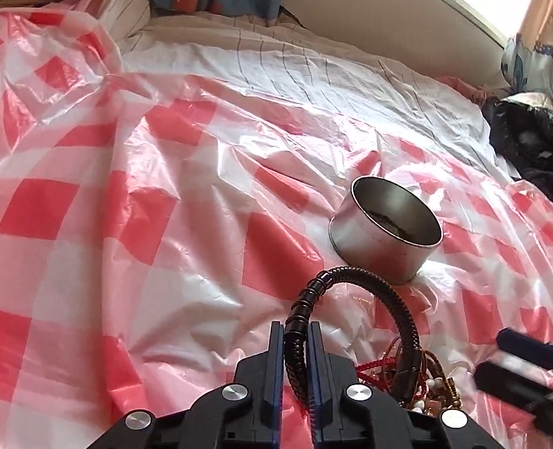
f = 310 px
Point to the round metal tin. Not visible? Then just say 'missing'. [386, 237]
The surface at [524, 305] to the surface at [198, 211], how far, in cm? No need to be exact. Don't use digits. Thirty-seven centimetres
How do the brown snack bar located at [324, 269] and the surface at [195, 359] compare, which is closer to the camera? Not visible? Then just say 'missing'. missing
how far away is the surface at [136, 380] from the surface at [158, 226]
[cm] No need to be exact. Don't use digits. Ten centimetres
